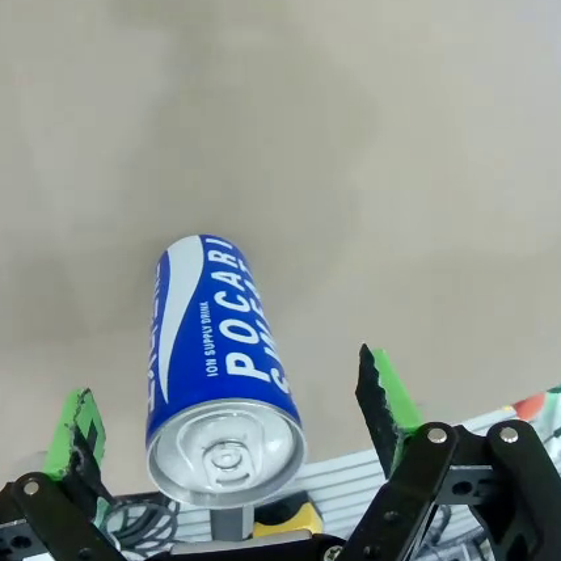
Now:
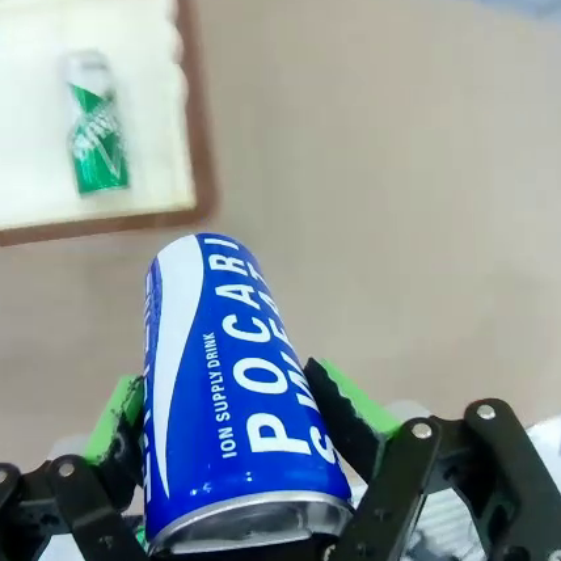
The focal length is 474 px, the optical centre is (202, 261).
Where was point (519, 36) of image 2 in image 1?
out of view
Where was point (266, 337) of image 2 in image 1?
moved
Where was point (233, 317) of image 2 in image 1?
moved
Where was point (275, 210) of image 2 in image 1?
out of view
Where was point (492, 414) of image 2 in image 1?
on the gripper
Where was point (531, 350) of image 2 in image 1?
out of view
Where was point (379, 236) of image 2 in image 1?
[409, 21]
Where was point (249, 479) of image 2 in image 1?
on the gripper
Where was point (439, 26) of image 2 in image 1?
out of view
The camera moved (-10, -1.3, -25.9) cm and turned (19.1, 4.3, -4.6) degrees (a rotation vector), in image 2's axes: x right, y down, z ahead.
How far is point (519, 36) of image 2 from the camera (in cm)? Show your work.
Match in image 1: out of view, so can't triangulate
Depth by eye ≈ 49.9 cm
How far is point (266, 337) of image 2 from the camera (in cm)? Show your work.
Match in image 1: it moved, so can't triangulate
Depth by eye ≈ 13.6 cm
